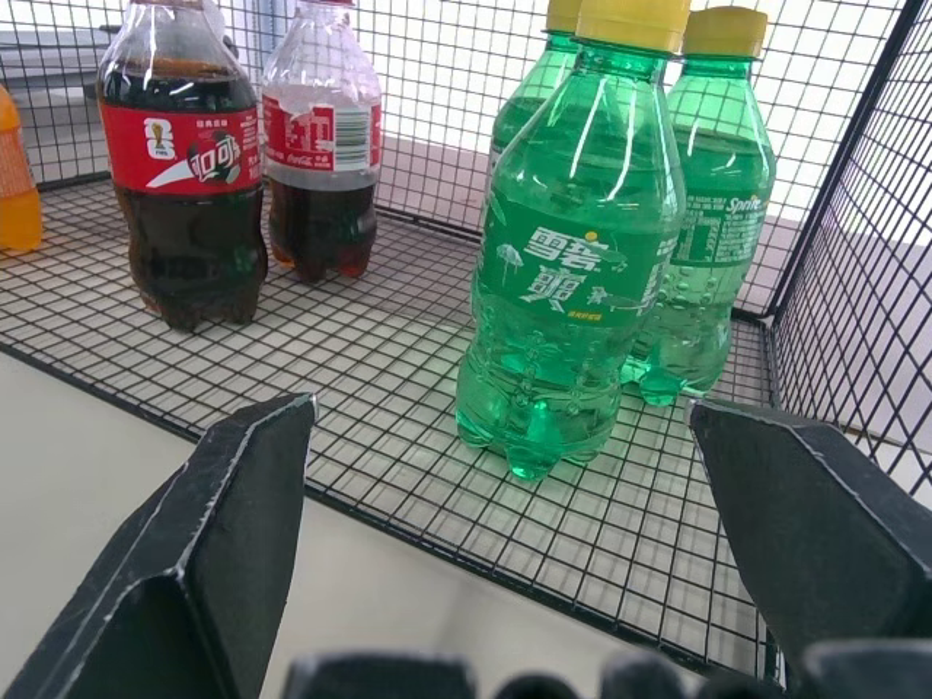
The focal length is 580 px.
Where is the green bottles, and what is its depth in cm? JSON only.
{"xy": [575, 278], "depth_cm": 18.1}
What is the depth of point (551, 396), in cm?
21.2
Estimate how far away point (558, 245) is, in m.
0.177
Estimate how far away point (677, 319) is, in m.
0.274
